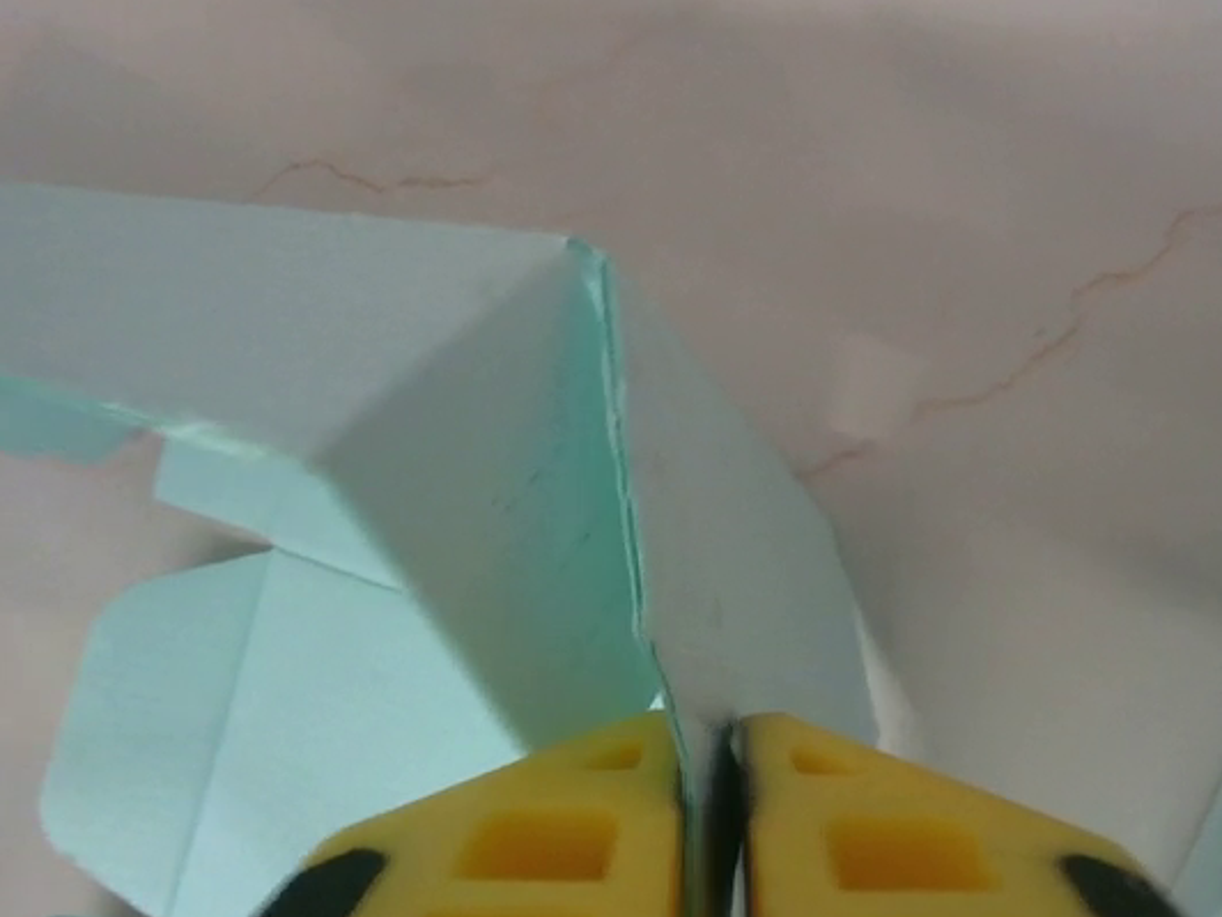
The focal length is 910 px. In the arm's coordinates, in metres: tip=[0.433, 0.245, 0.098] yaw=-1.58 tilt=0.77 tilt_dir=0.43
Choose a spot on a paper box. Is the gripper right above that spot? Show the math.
Paper box: pixel (524, 522)
Going straight down, the gripper lands at: (886, 700)
Gap right in the image ≈ -0.017 m
Gap up in the image ≈ 0.023 m
Image right, in the arm's axes = (cos(yaw), sin(yaw)) = (cos(-1.58), sin(-1.58)) = (-0.009, -1.000)
Image up, in the arm's axes = (-sin(yaw), cos(yaw)) = (1.000, -0.009)
Move = gap right × image right + gap up × image up = -0.017 × (-0.009, -1.000) + 0.023 × (1.000, -0.009) = (0.023, 0.017) m
Goal = tip + move = (0.433, 0.245) + (0.023, 0.017) = (0.456, 0.262) m
Length of the move = √(0.023² + 0.017²) = 0.029 m
Lined up (within 0.02 m)? 0.029 ≥ 0.02, so no
